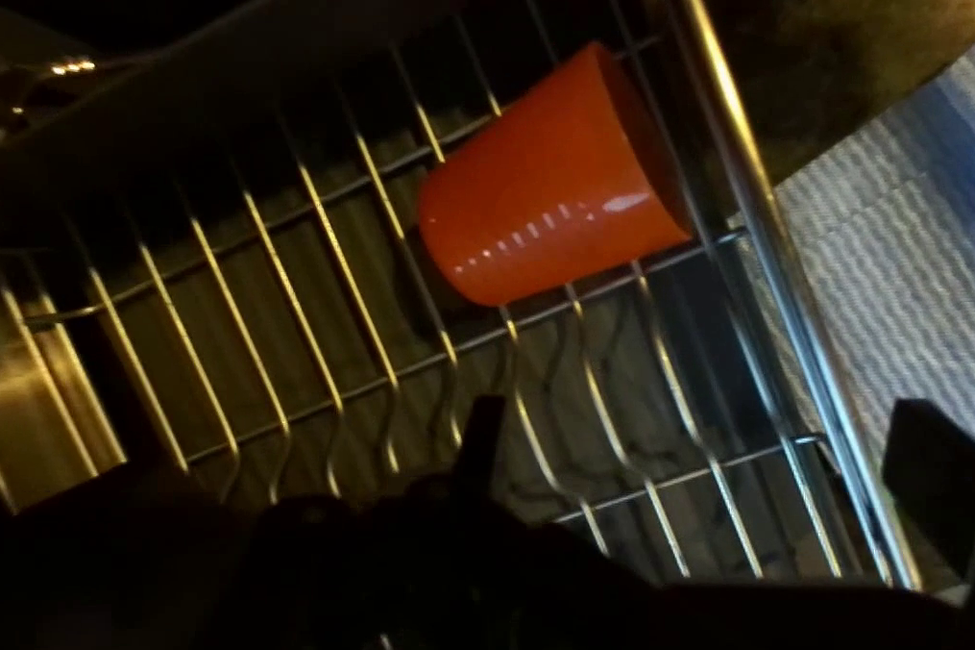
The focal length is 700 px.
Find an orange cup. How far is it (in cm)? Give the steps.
Position in the image: (550, 200)
Edges: (505, 112), (583, 275)
Size in pixels = sqrt((583 - 505)^2 + (275 - 112)^2) = 181 px
Physical size ≈ 6.2 cm
Depth = focal length * physical size / size in pixels = 700 * 6.2 / 181 = 24.0 cm
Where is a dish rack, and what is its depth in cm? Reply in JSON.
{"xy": [234, 335], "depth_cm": 33.7}
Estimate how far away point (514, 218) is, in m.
0.240
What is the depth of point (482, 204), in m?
0.242
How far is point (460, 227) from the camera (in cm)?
24.7
